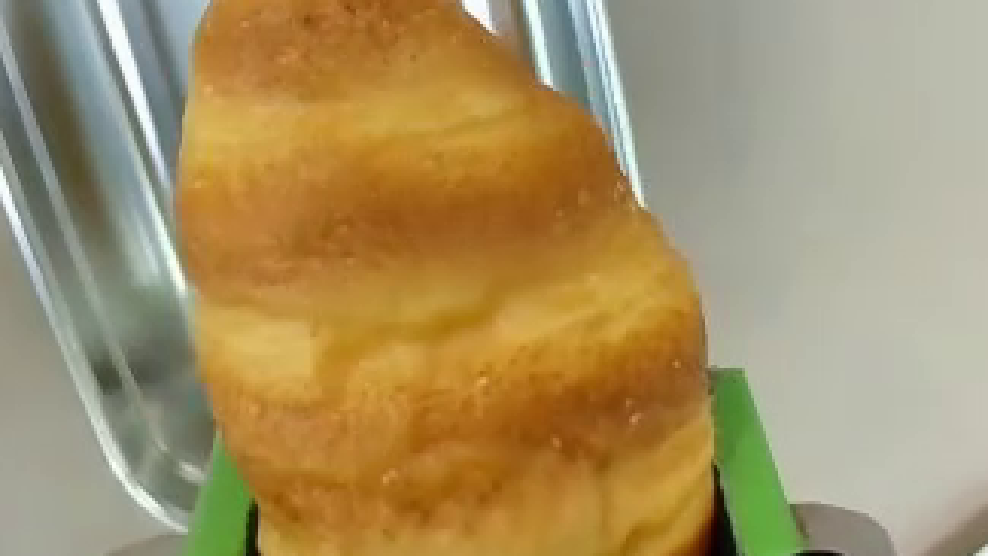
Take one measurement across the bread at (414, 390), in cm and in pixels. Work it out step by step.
True span ≈ 5.3 cm
Opposite edges: (214, 419), (704, 349)
Span in the image = √((704 − 214)² + (419 − 349)²) = 495 px
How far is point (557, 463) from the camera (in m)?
0.105
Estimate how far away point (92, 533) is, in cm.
31.7
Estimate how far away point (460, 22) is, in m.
0.111
